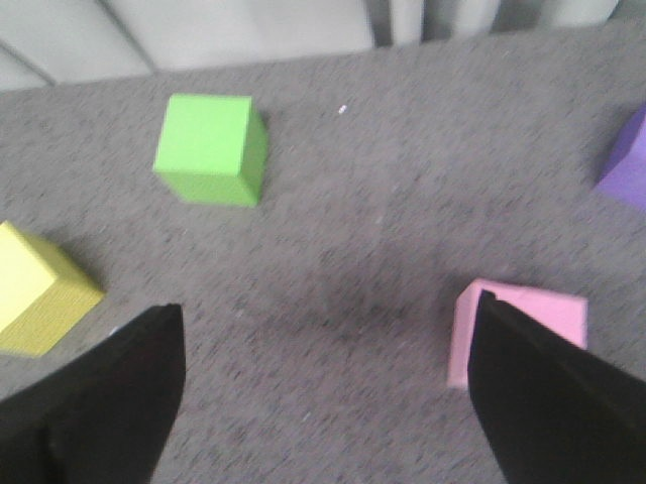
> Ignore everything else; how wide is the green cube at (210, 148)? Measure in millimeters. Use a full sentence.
From the image, the width of the green cube at (210, 148) is estimated at 86 millimeters.
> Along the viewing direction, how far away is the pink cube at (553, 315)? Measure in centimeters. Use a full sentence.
The z-distance from the camera to the pink cube at (553, 315) is 28.5 centimeters.
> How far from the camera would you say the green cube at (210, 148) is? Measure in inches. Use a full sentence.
The distance between the lens and the green cube at (210, 148) is 13.5 inches.
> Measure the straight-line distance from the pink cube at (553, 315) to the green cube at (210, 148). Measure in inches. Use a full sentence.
Measured in 3D, the distance from the pink cube at (553, 315) to the green cube at (210, 148) is 9.5 inches.
